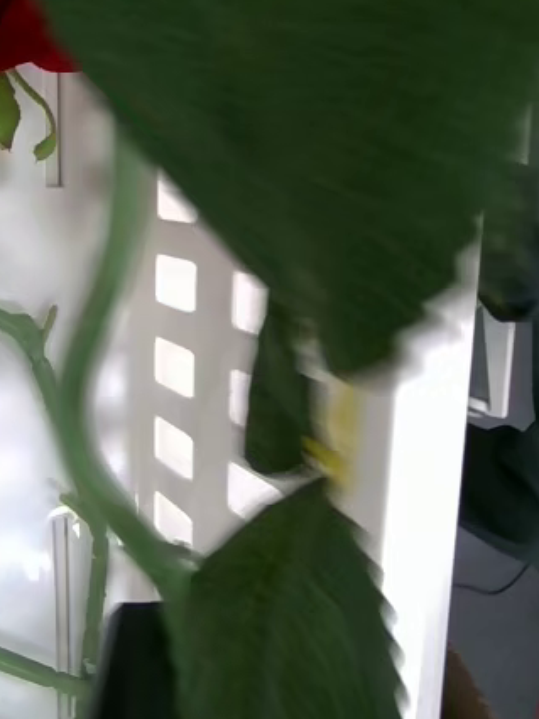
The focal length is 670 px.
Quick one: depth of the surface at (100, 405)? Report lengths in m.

0.204m from the camera.

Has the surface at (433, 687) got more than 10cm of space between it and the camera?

Yes.

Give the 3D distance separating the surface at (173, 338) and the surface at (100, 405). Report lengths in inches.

Roughly 1.3in in a straight line.

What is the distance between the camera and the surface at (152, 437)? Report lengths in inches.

That's 8.2in.

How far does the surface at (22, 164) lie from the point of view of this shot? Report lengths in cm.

Estimated at 17.3cm.

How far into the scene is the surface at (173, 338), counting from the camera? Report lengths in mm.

The camera is 193mm from the surface at (173, 338).

